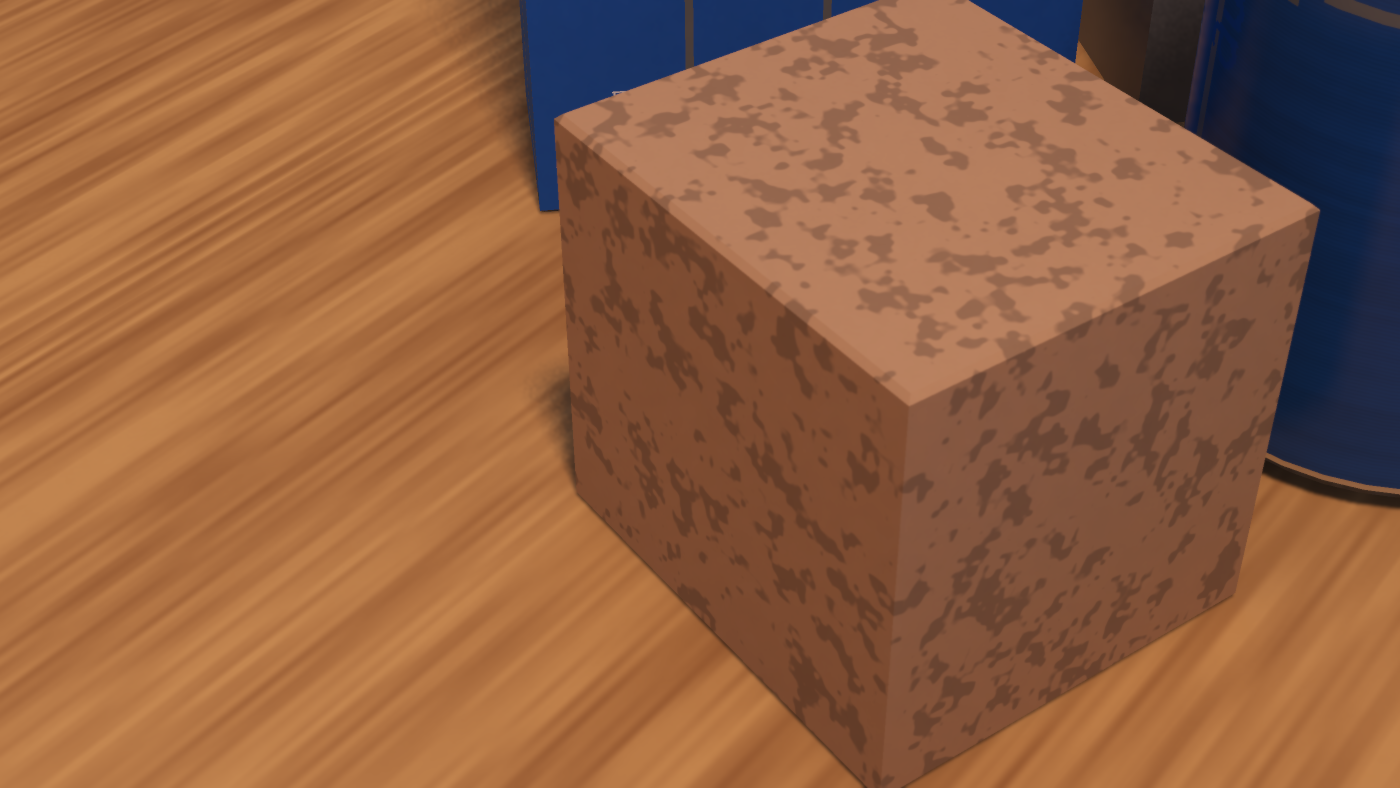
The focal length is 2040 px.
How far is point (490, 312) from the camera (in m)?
0.321
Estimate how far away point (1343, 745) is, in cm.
25.1
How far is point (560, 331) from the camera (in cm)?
31.7
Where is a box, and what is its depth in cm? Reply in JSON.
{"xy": [921, 365], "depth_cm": 20.9}
